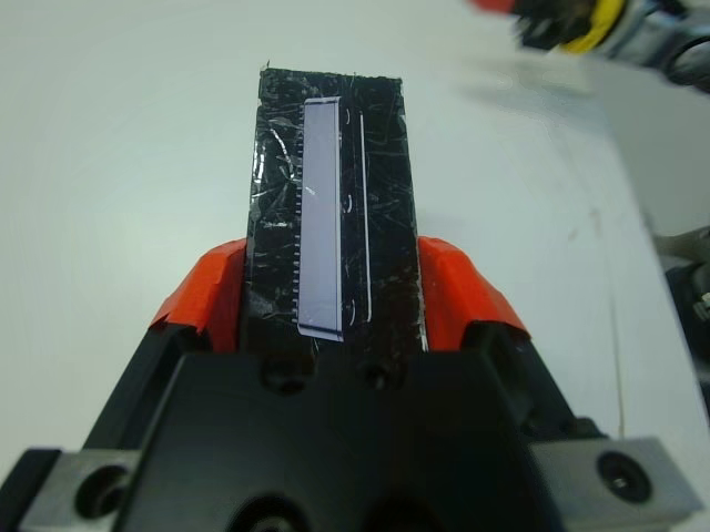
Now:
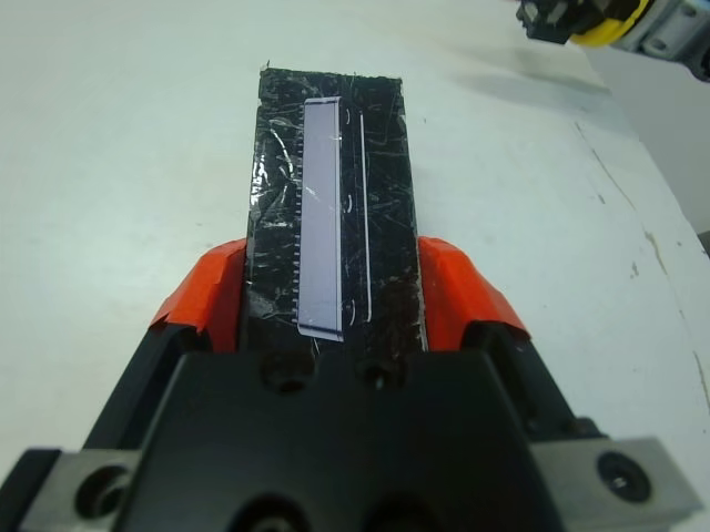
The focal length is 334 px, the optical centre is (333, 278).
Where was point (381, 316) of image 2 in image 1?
moved
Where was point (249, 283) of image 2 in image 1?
moved
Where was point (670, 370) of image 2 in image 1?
[587, 295]
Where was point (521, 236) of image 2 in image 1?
[490, 203]
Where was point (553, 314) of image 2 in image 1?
[501, 253]
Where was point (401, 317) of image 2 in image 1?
moved
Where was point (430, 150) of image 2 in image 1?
[431, 141]
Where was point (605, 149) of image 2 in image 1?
[578, 140]
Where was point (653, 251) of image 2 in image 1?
[598, 217]
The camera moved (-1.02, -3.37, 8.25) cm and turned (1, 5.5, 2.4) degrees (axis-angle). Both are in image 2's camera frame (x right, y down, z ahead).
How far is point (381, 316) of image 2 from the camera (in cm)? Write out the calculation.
Same point in image 1: it moved, so can't triangulate
Estimated depth ≈ 10.8 cm
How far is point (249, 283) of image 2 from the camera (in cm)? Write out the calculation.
Same point in image 1: it moved, so can't triangulate
Estimated depth ≈ 11.1 cm
